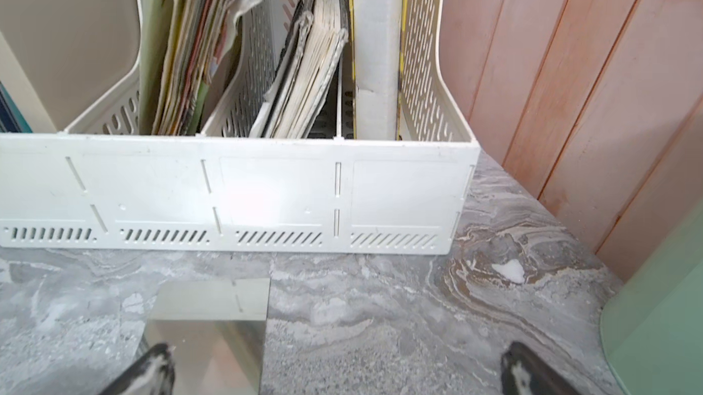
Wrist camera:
**How far from the tips of my gripper is the metal scraper at (211, 344)?
[A] 7 centimeters
[B] 67 centimeters
[C] 31 centimeters
[D] 14 centimeters**
[D] 14 centimeters

